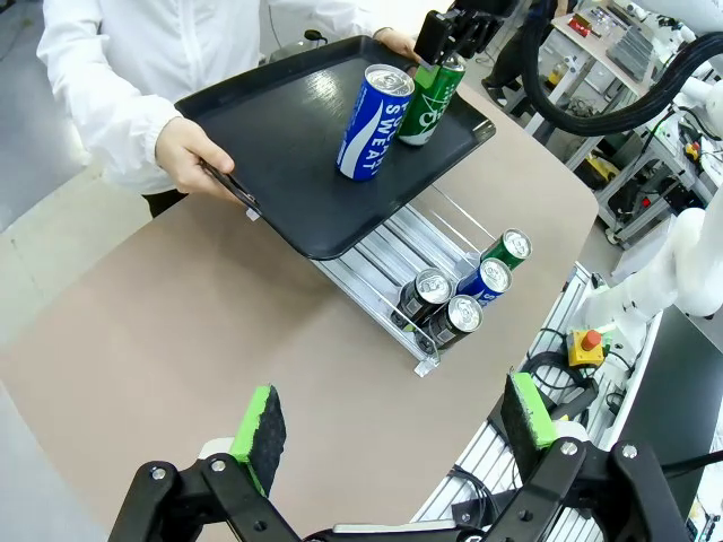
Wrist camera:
If the image is cropped to the columns between its left edge and the blue can @ 388,87's center, is the green can @ 513,247's center inside the crop?
Answer: No
If a tape measure were stretched from the blue can @ 388,87 to the green can @ 513,247, which way would it unroll in the image, left or right?
Answer: Right
